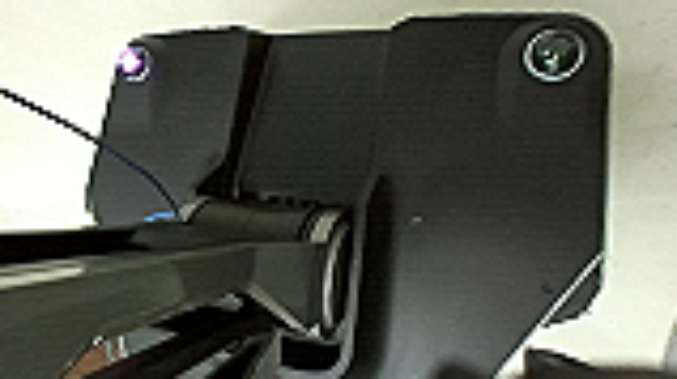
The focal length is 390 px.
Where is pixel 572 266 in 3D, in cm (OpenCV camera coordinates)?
(22.1, 7.3, 36.1)

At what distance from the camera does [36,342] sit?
14.8cm

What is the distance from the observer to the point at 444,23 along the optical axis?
16.65 inches

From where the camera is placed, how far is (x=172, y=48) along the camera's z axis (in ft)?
1.796

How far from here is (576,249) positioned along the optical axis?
0.361 metres

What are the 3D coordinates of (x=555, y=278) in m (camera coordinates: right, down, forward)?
(0.206, 0.085, 0.363)

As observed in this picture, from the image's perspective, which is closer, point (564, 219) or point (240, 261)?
point (240, 261)

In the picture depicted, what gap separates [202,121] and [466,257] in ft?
1.208

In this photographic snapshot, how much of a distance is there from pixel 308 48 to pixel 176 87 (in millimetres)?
190

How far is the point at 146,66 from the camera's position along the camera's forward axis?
54.6cm

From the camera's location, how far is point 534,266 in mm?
370

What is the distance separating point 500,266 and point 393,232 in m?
0.109

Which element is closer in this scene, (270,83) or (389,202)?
(389,202)

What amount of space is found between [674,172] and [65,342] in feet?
2.333

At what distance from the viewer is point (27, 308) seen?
14.5cm

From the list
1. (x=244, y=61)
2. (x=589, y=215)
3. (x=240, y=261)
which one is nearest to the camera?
(x=240, y=261)

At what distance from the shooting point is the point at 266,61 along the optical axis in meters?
0.536

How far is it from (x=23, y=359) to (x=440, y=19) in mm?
441

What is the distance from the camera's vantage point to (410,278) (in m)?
0.391

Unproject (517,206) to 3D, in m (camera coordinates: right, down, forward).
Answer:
(0.178, 0.017, 0.381)

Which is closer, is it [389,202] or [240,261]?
[240,261]

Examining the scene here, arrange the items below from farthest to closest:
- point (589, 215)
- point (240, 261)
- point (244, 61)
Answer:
1. point (244, 61)
2. point (589, 215)
3. point (240, 261)

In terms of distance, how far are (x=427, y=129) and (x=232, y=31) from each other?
301 millimetres
